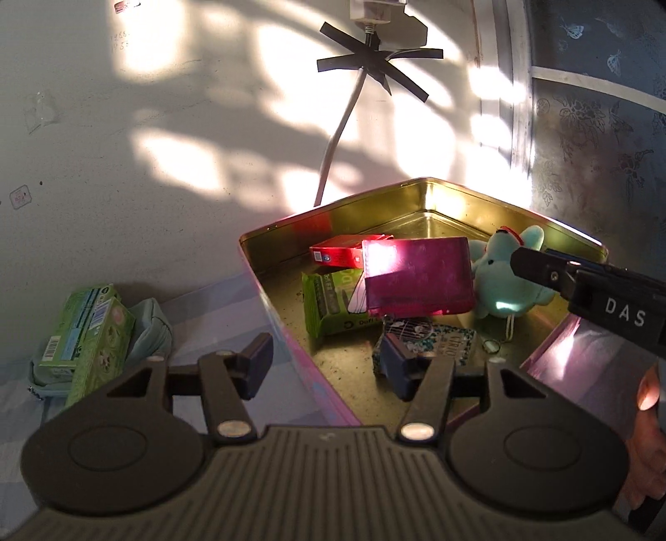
Would the magenta wallet turn out narrow enough for fingers spreading to 3.6 in? (yes/no)
Yes.
What should the robot do to move the magenta wallet seen at <412, 276> to where the red box seen at <343, 250> is? Give the distances along the camera's left/right, up/down and forward/back. Roughly is fine.
Left: 2 in, then up: 1 in, then forward: 3 in.
